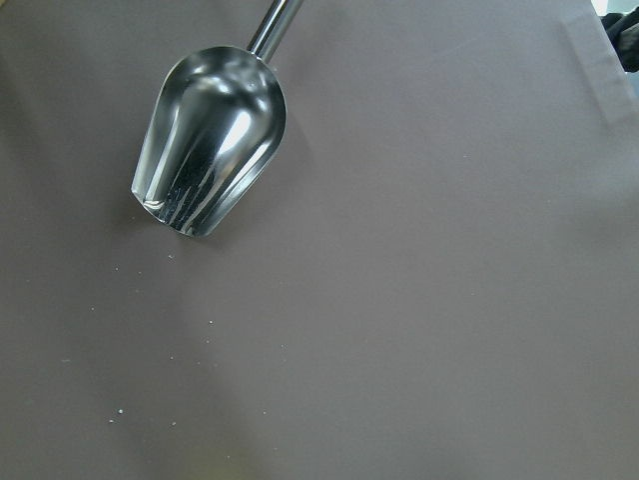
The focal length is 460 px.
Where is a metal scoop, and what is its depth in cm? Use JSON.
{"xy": [211, 140], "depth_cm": 35.2}
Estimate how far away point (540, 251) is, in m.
0.391
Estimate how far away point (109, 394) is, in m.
0.376
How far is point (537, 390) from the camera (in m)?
0.391
